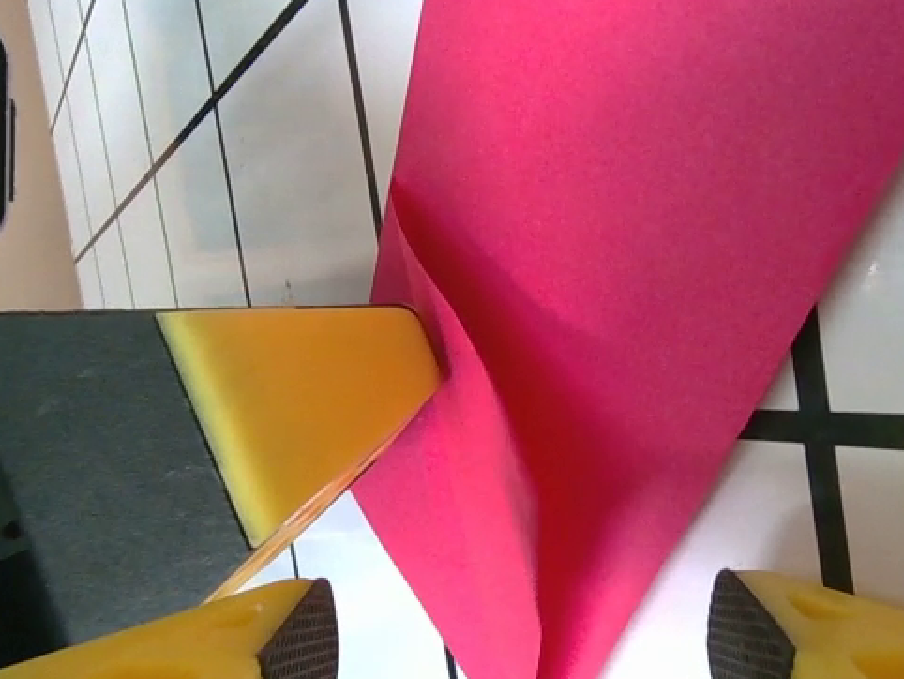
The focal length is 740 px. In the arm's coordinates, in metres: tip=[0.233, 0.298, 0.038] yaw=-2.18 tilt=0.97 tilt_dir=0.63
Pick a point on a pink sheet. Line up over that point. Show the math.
Pink sheet: at (678, 83)
Spot straight below the gripper: (665, 553)
Error right in the image: about 0.002 m
Error up in the image: about 0.065 m
Image right, in the arm's axes = (cos(yaw), sin(yaw)) = (cos(-2.18), sin(-2.18)) = (-0.572, -0.820)
Image up, in the arm's axes = (-sin(yaw), cos(yaw)) = (0.820, -0.572)
Move = error right * image right + error up * image up = 0.002 * (-0.572, -0.820) + 0.065 * (0.820, -0.572) = (0.052, -0.039) m
New position = tip + move = (0.233, 0.298) + (0.052, -0.039) = (0.285, 0.259) m
Length of the move = sqrt(0.052^2 + (-0.039)^2) = 0.065 m
Lined up before moving (within 0.02 m)? 0.065 >= 0.02, so no
